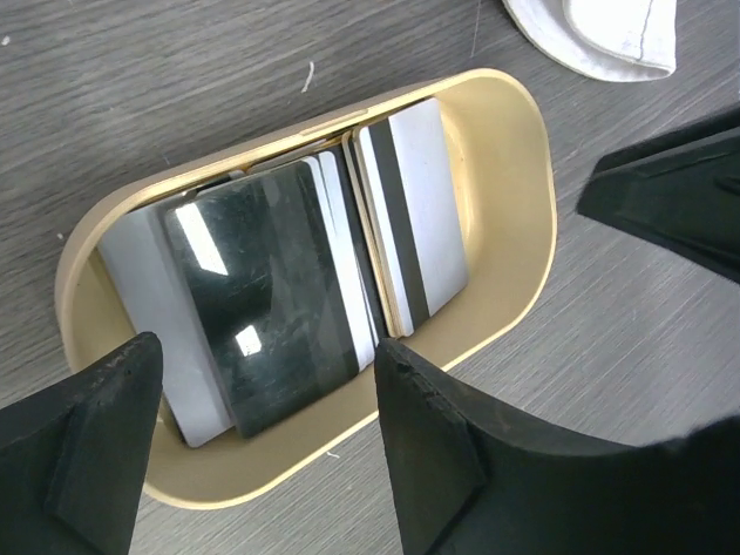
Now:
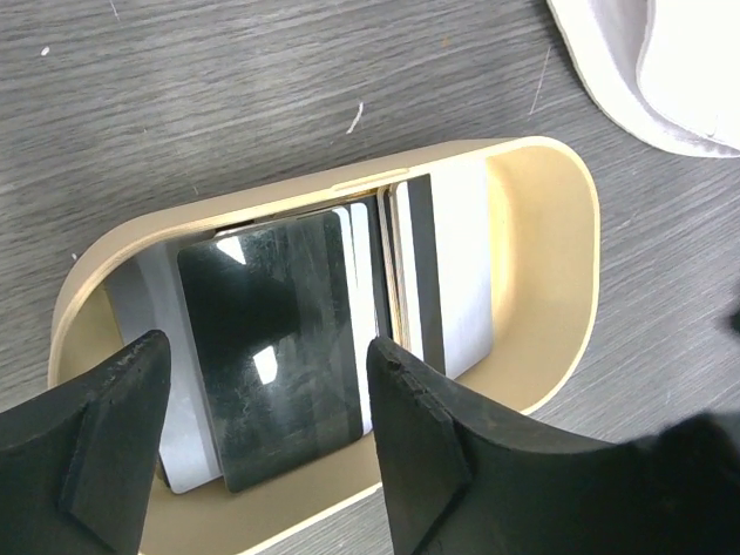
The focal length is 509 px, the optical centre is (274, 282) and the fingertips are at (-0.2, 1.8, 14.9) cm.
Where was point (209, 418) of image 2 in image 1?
[214, 371]
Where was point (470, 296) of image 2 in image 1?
[441, 232]
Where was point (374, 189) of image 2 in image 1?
[339, 134]
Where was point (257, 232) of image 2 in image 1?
[235, 188]
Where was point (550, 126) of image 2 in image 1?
[491, 66]
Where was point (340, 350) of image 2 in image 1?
[328, 292]
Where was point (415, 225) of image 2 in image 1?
[381, 168]
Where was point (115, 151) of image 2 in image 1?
[85, 131]
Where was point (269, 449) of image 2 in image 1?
[274, 394]
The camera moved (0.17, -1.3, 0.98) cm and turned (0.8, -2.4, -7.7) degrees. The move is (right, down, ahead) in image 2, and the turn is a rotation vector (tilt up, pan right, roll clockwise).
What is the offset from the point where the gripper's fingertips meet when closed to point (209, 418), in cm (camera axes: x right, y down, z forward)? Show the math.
Same point in image 1: (214, 371)
Lens distortion: small
With the camera's turn undone = (214, 371) rotated by (-0.8, 2.4, 7.7) degrees = (224, 370)
Shift in y = 370 - 418 = -48 px
Pixels from centre = 370 - 282 = 88 px
Depth = (focal length * move down - pixels from centre * move ahead) / shift = (509 * (-1.3) - 88 * 0.98) / (-48) = (-661.7 - 86.24) / (-48) = -747.94 / (-48) = 15.6 cm
Right of the camera = (x - centre x) * depth / focal length = (209 - 274) * 15.6 / 509 = -2.0 cm
Down from the camera = (y - centre y) * depth / focal length = (418 - 282) * 15.6 / 509 = 4.2 cm
Offset = (right, down, depth) - fingertips = (-2.0, 4.2, 15.6) - (-0.2, 1.8, 14.9) = (-1.8, 2.4, 0.7) cm
If I closed now, would that point be between the fingertips? no
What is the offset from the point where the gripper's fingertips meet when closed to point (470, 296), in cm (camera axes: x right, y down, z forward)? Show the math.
Same point in image 1: (441, 232)
Lens distortion: small
With the camera's turn undone = (441, 232) rotated by (-0.8, 2.4, 7.7) degrees = (470, 263)
Shift in y = 263 - 296 = -33 px
Pixels from centre = 263 - 282 = -19 px
Depth = (focal length * move down - pixels from centre * move ahead) / shift = (509 * (-1.3) - (-19) * 0.98) / (-33) = (-661.7 - (-18.62)) / (-33) = -643.08 / (-33) = 19.5 cm
Right of the camera = (x - centre x) * depth / focal length = (470 - 274) * 19.5 / 509 = 7.5 cm
Down from the camera = (y - centre y) * depth / focal length = (296 - 282) * 19.5 / 509 = 0.5 cm
Offset = (right, down, depth) - fingertips = (7.5, 0.5, 19.5) - (-0.2, 1.8, 14.9) = (7.7, -1.3, 4.6) cm
If I closed now, would that point be between the fingertips? no
